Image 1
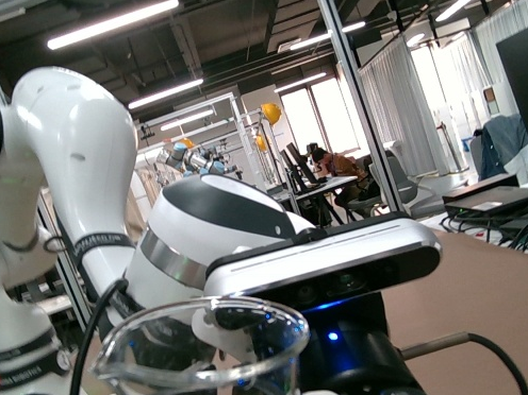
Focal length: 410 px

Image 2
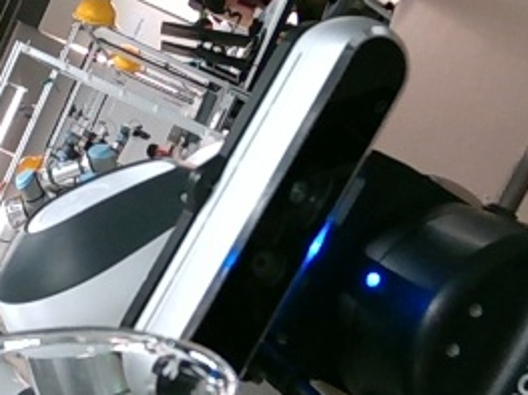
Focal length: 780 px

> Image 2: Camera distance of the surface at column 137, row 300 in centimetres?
The distance from the camera to the surface at column 137, row 300 is 21.7cm.
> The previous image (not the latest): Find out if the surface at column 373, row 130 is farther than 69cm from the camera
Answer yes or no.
yes
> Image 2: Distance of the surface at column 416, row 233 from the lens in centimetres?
The distance between the camera and the surface at column 416, row 233 comes out to 23.5cm.
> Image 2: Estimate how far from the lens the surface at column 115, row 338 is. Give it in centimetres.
Relative to the camera, the surface at column 115, row 338 sits at a depth of 14.9cm.
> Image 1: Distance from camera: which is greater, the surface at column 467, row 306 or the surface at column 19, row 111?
Between the surface at column 467, row 306 and the surface at column 19, row 111, the one lying at greater depth is the surface at column 467, row 306.
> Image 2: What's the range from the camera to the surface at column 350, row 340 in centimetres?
The camera is separated from the surface at column 350, row 340 by 23.5cm.
